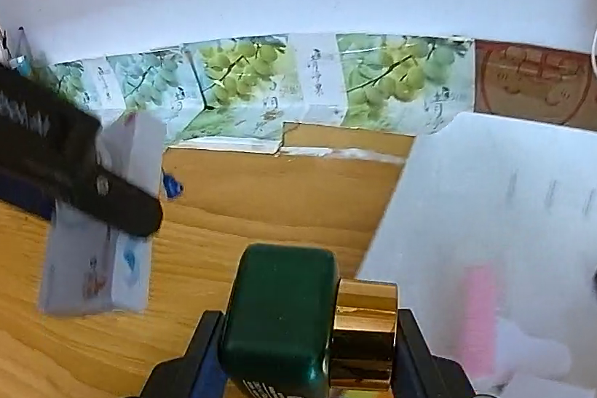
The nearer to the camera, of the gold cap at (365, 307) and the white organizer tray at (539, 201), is the gold cap.
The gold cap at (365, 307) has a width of 16 mm.
